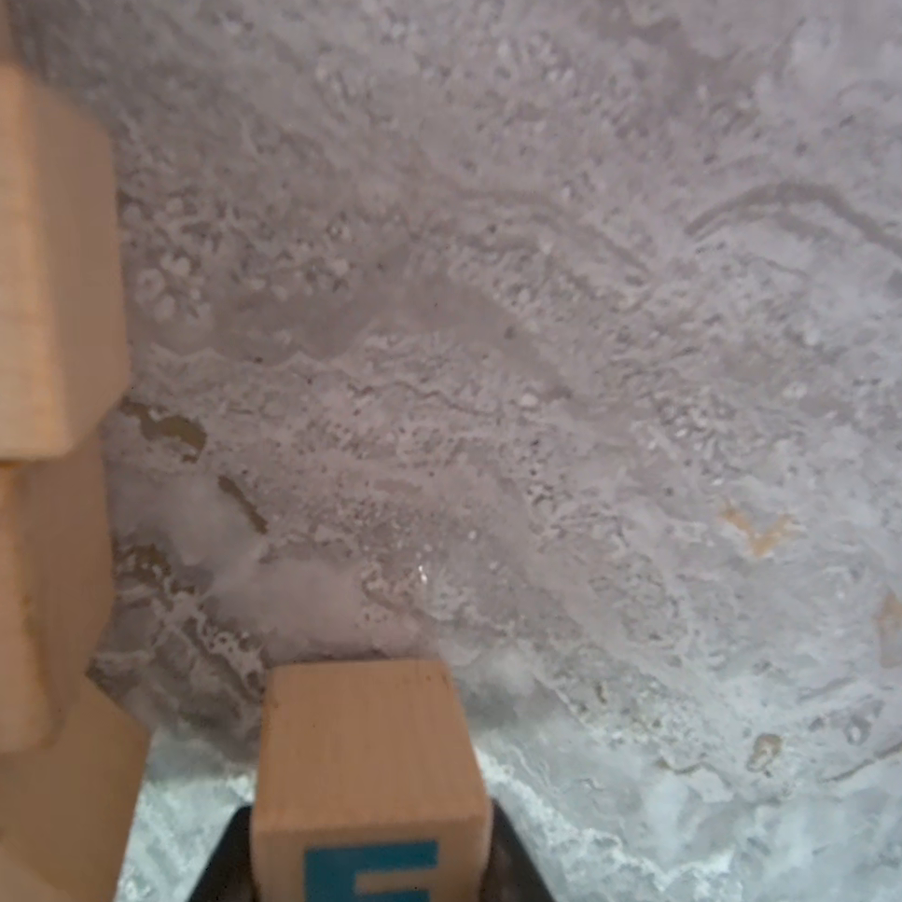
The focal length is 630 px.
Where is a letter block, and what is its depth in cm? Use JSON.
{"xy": [369, 831], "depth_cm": 7.5}
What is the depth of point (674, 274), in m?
0.09
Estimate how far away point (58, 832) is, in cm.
7.4
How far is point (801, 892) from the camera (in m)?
0.14
